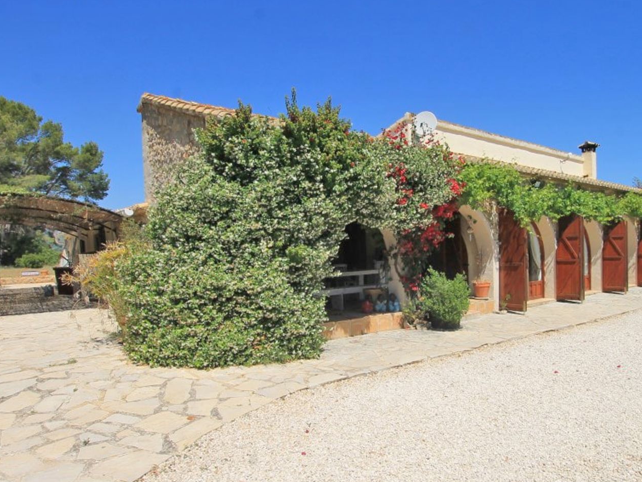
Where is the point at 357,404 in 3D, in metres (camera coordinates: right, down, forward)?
(0.39, 1.72, 4.98)

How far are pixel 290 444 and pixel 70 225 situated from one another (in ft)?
46.5

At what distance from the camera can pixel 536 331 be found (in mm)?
8633

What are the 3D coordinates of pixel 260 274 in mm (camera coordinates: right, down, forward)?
(-799, 467, 6658)

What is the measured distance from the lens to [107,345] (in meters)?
8.19

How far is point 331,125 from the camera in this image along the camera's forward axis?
7.52 metres

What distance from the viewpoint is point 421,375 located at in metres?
6.02

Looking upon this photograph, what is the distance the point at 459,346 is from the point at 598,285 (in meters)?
9.48

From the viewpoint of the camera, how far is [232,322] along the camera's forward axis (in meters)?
6.60

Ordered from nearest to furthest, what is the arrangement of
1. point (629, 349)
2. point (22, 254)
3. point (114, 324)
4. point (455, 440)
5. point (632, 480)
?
point (632, 480) → point (455, 440) → point (629, 349) → point (114, 324) → point (22, 254)

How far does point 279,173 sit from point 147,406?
3531 mm

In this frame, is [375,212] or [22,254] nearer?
[375,212]

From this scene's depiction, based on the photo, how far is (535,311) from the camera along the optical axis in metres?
10.9

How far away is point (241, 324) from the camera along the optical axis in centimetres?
658

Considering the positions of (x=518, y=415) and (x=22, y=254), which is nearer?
(x=518, y=415)

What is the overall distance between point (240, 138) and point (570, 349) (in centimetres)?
600

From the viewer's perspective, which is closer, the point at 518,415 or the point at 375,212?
the point at 518,415

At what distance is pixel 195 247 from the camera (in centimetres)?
689

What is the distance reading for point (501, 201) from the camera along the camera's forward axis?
10.2 metres

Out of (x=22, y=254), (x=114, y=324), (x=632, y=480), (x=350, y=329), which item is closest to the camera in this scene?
(x=632, y=480)

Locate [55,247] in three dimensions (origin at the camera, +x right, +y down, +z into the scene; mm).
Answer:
(-18308, 566, 35951)

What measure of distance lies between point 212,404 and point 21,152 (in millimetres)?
28987

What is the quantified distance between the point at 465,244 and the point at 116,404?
8577mm
